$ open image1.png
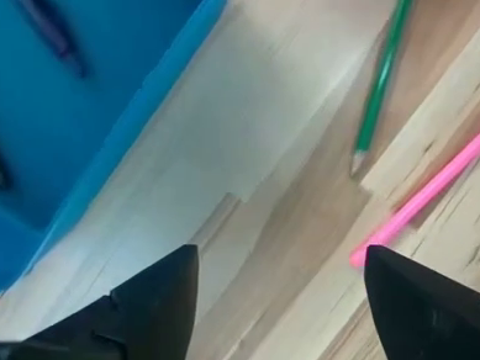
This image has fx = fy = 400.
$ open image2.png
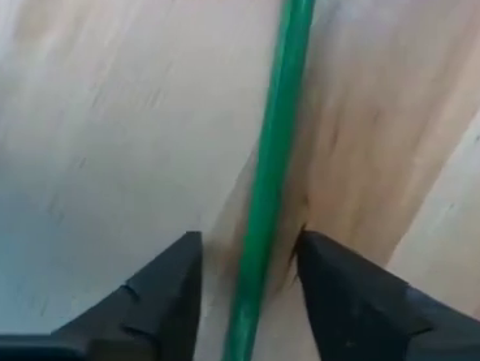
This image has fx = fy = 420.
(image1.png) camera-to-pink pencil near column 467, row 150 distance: 22.2 cm
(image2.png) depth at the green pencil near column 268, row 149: 9.9 cm
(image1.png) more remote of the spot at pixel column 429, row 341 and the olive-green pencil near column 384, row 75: The olive-green pencil near column 384, row 75
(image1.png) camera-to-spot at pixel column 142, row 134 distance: 21.7 cm
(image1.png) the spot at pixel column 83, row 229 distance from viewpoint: 21.7 cm
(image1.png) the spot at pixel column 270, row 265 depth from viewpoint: 22.2 cm
